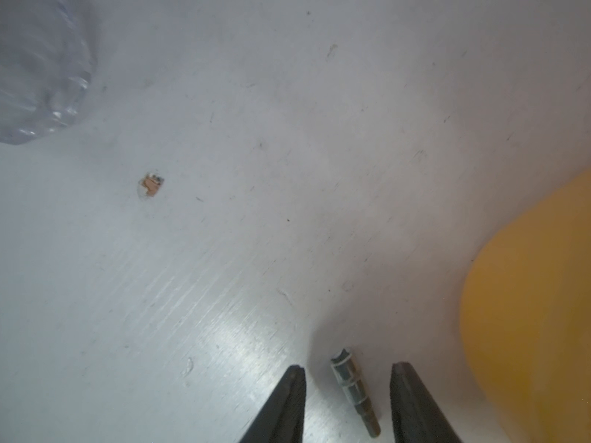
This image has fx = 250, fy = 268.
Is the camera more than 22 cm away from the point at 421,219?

No

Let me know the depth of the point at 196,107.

11.0 cm

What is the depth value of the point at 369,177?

9.9 cm

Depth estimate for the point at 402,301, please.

9.6 cm

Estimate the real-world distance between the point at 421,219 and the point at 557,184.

5.8 cm

